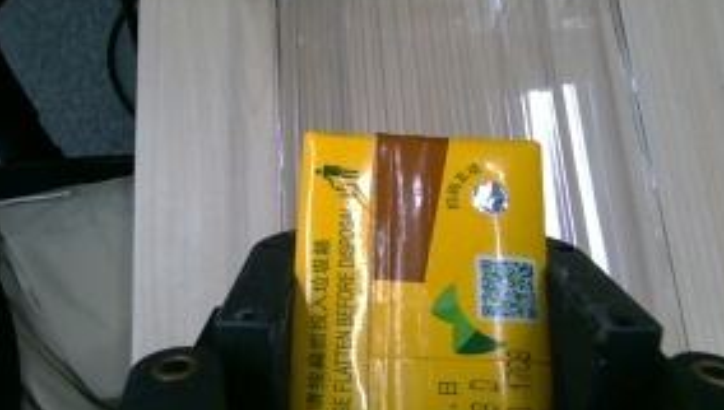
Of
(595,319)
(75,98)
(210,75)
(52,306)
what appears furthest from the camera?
(75,98)

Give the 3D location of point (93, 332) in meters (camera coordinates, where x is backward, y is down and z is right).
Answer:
(-0.364, 0.085, -0.180)

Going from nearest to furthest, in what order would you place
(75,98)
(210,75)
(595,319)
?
(595,319) < (210,75) < (75,98)

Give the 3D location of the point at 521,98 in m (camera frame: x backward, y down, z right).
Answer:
(-0.329, -0.062, 0.093)

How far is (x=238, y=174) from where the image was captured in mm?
308

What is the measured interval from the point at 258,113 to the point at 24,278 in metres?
0.205

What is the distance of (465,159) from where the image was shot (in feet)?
0.249

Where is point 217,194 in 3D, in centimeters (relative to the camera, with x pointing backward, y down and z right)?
(-30.4, -0.5, -7.9)

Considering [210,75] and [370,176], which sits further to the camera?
[210,75]

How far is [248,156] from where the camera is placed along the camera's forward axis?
31.1cm

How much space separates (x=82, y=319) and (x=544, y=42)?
347mm

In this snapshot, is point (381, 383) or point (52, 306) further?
point (52, 306)

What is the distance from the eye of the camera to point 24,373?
1.158 ft

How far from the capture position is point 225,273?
29.2cm

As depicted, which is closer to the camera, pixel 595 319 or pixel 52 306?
pixel 595 319

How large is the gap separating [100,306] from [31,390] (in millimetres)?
68

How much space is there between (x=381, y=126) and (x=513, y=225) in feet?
0.822

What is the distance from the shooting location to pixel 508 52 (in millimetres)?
338

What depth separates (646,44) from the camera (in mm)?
344

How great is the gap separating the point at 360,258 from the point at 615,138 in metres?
0.294

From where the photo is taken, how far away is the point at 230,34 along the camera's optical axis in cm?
33.3

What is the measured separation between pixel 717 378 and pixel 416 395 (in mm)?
34

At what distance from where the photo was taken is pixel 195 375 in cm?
6.0
